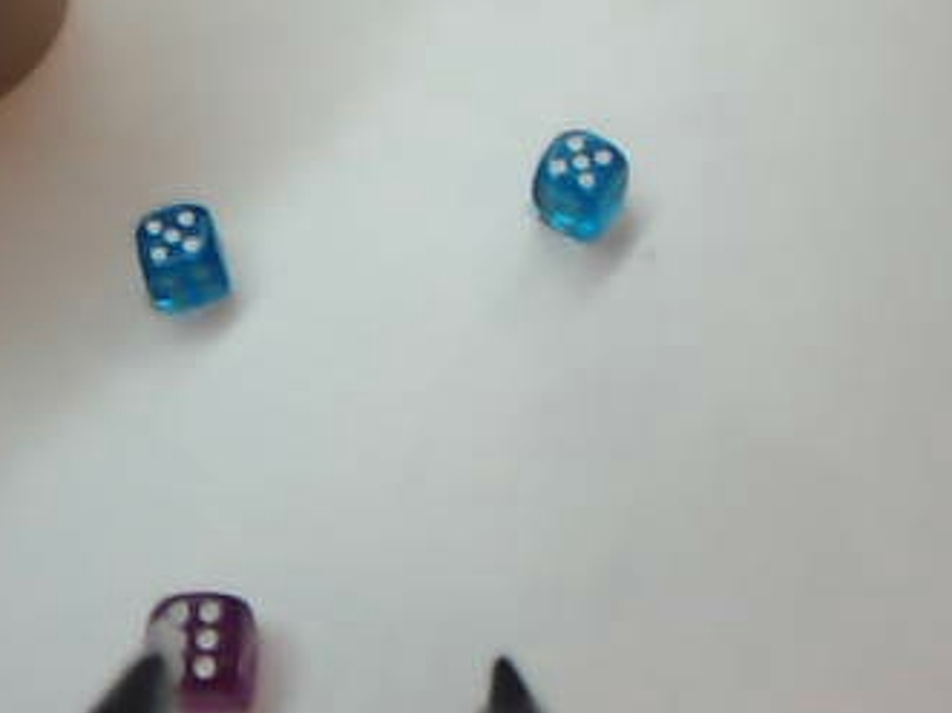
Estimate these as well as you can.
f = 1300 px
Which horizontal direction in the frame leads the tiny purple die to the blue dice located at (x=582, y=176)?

right

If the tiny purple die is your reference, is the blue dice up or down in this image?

up

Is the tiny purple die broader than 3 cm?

no

